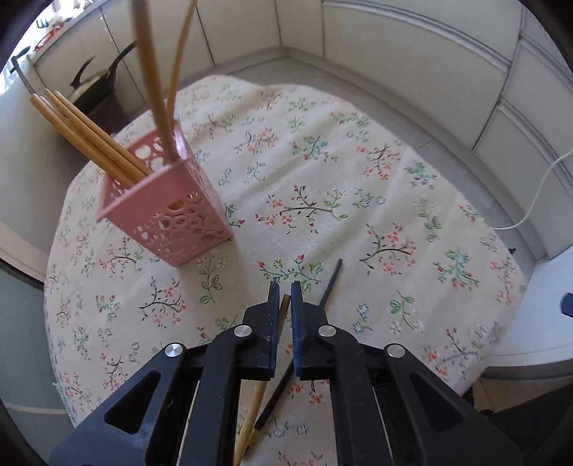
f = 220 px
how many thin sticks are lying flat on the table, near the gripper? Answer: Two thin sticks are lying there.
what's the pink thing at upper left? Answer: It's a pink open-topped holder.
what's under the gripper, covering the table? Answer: A white cloth with a floral print is under the gripper, covering the table.
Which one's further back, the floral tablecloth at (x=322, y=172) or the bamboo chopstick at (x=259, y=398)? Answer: the floral tablecloth
